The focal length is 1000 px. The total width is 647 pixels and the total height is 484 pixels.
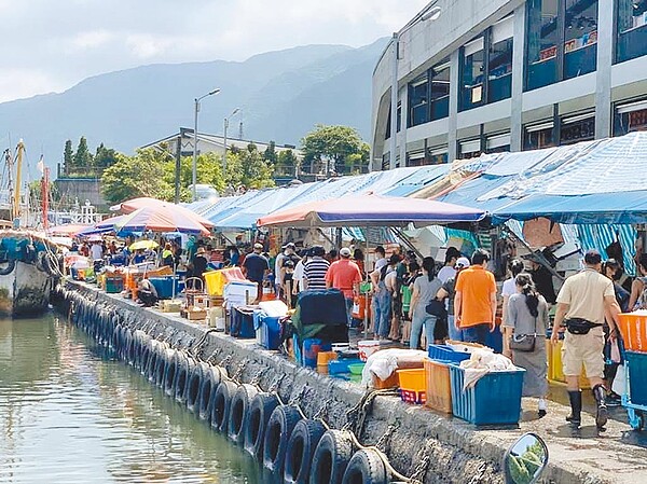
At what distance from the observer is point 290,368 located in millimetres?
14141

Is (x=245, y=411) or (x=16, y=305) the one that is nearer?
(x=245, y=411)

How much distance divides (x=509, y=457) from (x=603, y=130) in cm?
1546

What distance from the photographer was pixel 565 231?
49.2 feet

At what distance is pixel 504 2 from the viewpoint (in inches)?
1033

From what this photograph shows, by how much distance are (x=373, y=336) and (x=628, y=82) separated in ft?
26.0

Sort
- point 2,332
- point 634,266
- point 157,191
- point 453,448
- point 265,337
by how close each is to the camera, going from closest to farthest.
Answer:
point 453,448
point 634,266
point 265,337
point 2,332
point 157,191

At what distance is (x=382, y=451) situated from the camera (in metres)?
10.5

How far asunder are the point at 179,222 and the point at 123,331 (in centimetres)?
388

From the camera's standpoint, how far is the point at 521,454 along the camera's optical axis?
737 centimetres

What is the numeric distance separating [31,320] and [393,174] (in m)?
18.1

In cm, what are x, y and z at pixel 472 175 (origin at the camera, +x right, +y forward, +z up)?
(251, 1675, 112)

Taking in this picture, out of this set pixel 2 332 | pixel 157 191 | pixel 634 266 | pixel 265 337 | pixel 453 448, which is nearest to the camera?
pixel 453 448

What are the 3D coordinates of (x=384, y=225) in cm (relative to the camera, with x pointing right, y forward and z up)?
(92, 1511, 24)

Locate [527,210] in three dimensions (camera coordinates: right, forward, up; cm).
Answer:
(250, 1220, 38)

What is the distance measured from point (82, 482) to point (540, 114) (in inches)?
639

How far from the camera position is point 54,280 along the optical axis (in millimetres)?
38750

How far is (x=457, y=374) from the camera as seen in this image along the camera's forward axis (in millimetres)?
9523

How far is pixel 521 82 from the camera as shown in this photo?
26.0m

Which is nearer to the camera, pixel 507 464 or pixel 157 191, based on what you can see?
pixel 507 464

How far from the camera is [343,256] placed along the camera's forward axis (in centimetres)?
1773

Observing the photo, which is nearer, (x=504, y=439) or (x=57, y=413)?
(x=504, y=439)

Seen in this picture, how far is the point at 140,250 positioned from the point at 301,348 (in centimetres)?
2315
